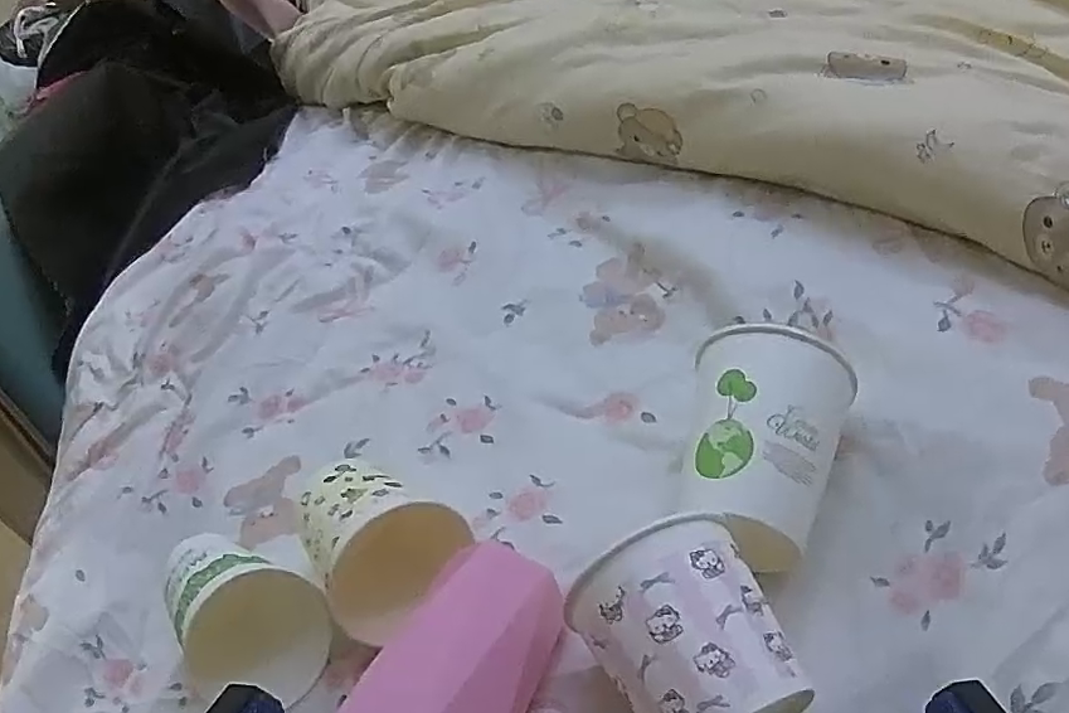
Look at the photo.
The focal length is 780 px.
[request] gripper aperture needed for the printed cup located at (x=777, y=391)? Reply in plain English.
[reply] I'd estimate 5.5 centimeters.
[request] Which one is more distant from the lens: the pink cup located at (x=435, y=709) or the printed cup located at (x=777, y=391)? Reply in plain English.
[reply] That would be the printed cup.
[request] Tell me the distance from the viewpoint to the kitty-print cup located at (x=673, y=612). Reply in plain English.
[reply] 24.2 centimeters, roughly.
